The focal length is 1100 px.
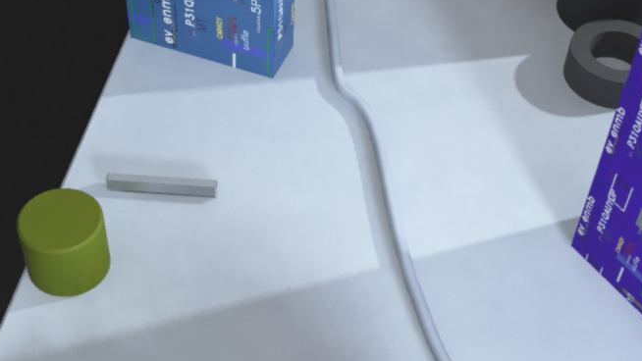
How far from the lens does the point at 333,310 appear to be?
0.501 metres

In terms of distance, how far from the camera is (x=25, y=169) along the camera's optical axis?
1.146 meters

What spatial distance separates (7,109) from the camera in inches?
42.21

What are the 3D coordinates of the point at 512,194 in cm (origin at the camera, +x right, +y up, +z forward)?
(9.5, -0.7, 55.3)

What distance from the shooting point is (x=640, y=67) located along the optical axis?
44.2cm

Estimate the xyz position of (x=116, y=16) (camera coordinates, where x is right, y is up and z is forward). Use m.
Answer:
(-0.260, 0.209, 1.396)

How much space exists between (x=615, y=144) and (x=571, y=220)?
7.7 centimetres

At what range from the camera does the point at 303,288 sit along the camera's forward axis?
0.508 m

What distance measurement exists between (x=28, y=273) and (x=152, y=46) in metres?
0.171

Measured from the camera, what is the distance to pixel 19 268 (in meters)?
1.172

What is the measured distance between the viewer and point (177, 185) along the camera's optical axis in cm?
53.8

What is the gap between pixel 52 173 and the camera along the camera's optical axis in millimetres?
1236

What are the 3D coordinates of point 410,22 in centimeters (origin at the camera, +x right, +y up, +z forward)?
(5.2, 9.2, 64.0)

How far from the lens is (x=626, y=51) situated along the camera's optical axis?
0.619 m
